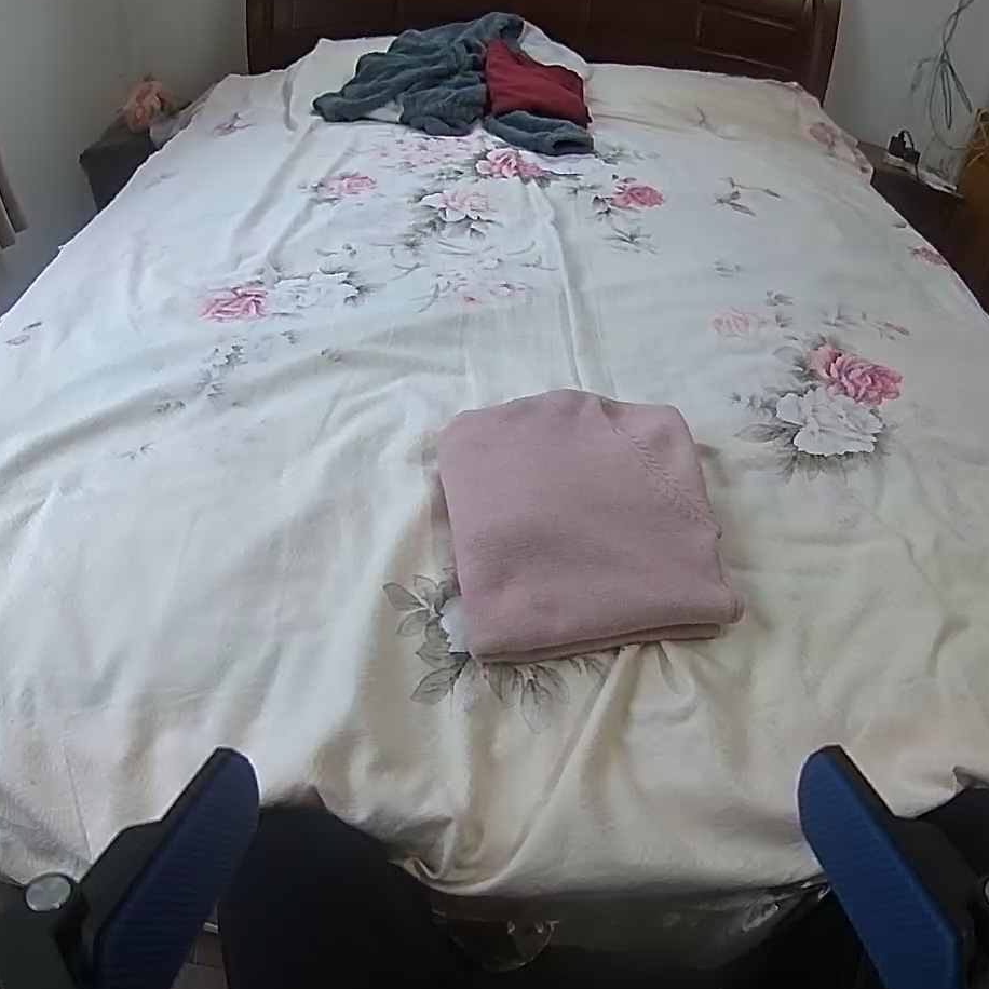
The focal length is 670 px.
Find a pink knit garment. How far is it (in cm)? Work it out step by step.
Pixel: (581, 520)
Opposite edges: (453, 538), (709, 503)
Apparent span = sqrt((709 - 453)^2 + (538 - 503)^2) = 258 px
Real span: about 21.6 cm
Depth = focal length * real span / apparent span = 670 * 21.6 / 258 = 56.1 cm
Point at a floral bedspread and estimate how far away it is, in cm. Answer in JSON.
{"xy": [161, 530], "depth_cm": 52.4}
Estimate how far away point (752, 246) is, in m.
0.946
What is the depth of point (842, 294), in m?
0.879
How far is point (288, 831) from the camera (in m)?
0.376
